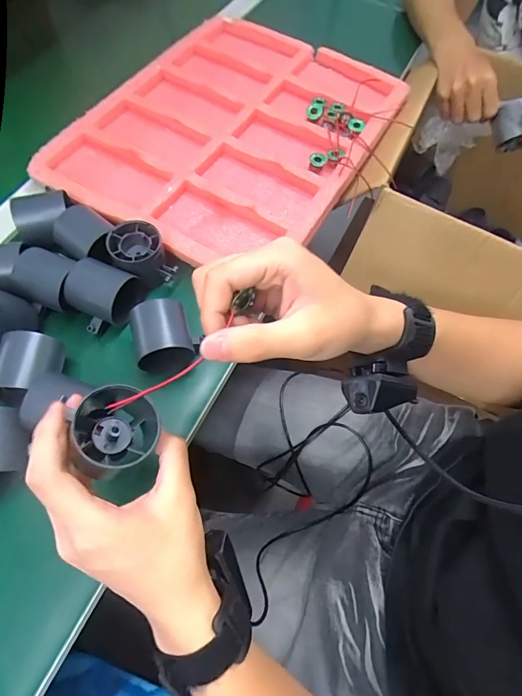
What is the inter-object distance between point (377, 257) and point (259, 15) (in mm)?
1099

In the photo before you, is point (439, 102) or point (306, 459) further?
point (439, 102)

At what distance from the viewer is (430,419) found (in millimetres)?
458

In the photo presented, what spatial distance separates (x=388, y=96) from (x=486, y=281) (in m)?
0.332

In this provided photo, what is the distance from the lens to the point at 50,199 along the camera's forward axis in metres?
0.419

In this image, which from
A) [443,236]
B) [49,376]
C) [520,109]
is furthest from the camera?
[520,109]

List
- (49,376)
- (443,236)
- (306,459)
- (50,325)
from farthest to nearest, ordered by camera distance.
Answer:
(306,459) > (443,236) > (50,325) > (49,376)

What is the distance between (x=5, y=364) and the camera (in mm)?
329

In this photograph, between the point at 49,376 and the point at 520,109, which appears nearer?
the point at 49,376

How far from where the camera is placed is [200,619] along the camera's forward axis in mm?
239

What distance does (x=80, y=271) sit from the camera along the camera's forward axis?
38.3 centimetres

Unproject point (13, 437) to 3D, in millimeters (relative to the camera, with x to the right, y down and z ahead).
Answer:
(-203, 74, 317)

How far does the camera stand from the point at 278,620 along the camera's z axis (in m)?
0.430

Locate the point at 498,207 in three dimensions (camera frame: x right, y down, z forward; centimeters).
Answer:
(51.0, -30.2, 83.1)

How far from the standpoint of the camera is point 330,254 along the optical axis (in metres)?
0.912

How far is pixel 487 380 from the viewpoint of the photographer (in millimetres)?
354

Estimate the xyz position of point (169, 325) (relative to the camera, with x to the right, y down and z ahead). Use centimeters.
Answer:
(-8.5, -2.1, 35.9)

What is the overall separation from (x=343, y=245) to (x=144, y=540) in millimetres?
763

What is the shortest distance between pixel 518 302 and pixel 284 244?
1.198ft

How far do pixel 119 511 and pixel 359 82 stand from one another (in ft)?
2.191

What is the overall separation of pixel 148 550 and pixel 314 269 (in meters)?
0.198

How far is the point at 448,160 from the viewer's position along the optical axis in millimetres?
668

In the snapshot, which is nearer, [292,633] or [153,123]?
[292,633]
